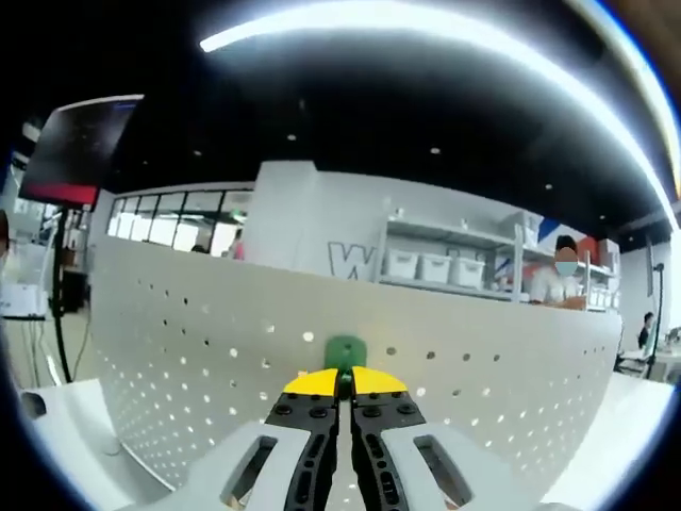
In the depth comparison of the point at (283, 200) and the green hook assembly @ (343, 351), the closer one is the green hook assembly @ (343, 351).
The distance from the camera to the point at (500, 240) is 2.0 m.
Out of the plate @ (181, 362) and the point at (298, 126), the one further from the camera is the point at (298, 126).
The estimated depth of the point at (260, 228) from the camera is 2.6 m.
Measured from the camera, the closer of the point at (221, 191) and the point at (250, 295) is the point at (250, 295).
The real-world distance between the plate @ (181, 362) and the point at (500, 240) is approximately 2.6 m.
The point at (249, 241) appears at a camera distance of 2.6 m.
